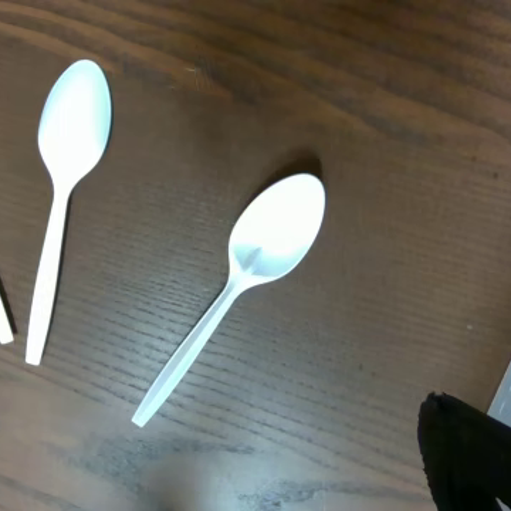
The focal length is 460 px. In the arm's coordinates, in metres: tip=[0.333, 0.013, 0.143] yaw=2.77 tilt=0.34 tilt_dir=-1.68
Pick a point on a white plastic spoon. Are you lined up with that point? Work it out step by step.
White plastic spoon: pixel (277, 226)
Spot straight below the gripper: (222, 282)
Offset right in the picture ≈ 0.028 m
Offset up in the picture ≈ 0.031 m
Picture right, in the arm's axes = (cos(yaw), sin(yaw)) = (cos(2.77), sin(2.77)) = (-0.932, 0.363)
Picture up, in the arm's axes = (-sin(yaw), cos(yaw)) = (-0.363, -0.932)
Move = offset right * picture right + offset up * picture up = 0.028 * (-0.932, 0.363) + 0.031 * (-0.363, -0.932) = (-0.037, -0.019) m
Target = tip + move = (0.333, 0.013) + (-0.037, -0.019) = (0.296, -0.006) m
Distance to move = sqrt((-0.037)^2 + (-0.019)^2) = 0.042 m
Lined up (within 0.02 m)? 0.042 >= 0.02, so no
